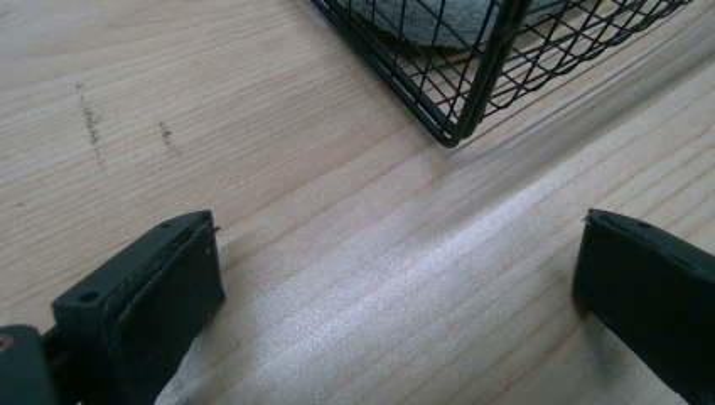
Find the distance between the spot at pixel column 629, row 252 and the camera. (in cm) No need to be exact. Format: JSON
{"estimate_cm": 7}
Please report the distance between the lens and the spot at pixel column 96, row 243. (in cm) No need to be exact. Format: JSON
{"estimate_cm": 10}
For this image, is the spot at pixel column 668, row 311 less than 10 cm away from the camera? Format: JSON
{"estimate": true}
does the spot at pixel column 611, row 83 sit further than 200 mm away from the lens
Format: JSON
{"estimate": false}
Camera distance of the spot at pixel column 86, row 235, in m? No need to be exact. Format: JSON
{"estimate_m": 0.10}
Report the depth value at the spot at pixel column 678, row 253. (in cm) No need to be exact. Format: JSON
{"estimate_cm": 6}
